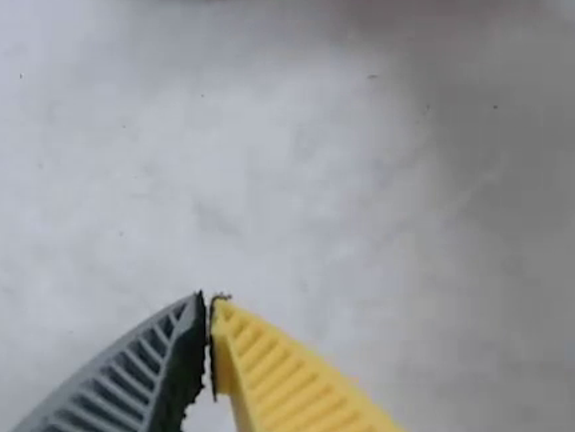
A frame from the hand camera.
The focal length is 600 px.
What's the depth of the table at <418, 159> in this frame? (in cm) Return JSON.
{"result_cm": 17.7}
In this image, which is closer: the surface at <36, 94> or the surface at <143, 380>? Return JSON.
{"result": "surface at <143, 380>"}
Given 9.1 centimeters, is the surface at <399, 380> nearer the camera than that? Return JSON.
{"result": false}
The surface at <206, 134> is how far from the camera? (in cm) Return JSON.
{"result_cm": 18.9}
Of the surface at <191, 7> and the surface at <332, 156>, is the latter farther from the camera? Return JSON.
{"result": false}
